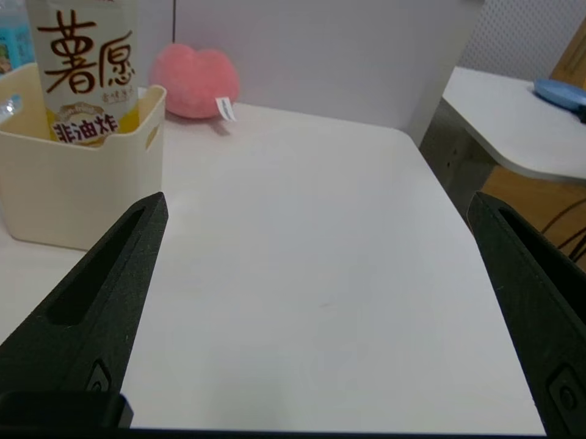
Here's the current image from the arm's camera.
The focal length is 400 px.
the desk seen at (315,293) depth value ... 14.0 inches.
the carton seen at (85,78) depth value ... 9.8 inches.
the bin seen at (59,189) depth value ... 11.5 inches.
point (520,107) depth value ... 38.1 inches.
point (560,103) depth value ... 41.7 inches.
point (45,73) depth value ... 9.5 inches.
